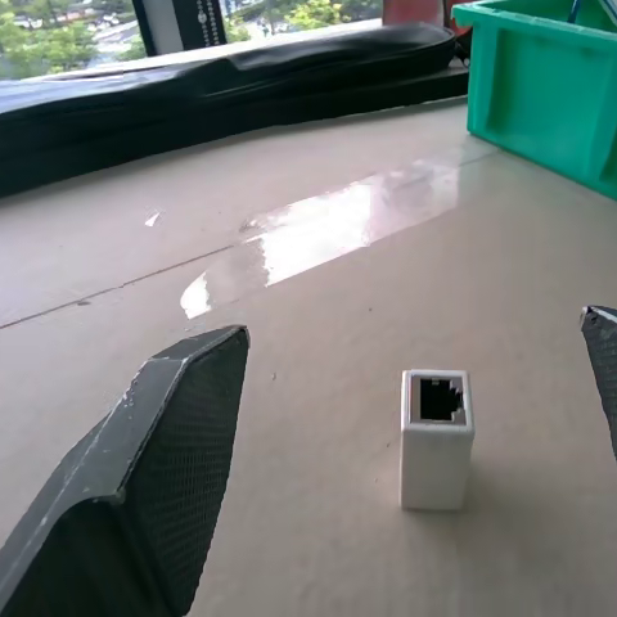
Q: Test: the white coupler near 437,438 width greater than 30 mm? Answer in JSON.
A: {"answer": false}
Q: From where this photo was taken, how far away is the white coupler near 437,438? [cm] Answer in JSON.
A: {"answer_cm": 11.9}
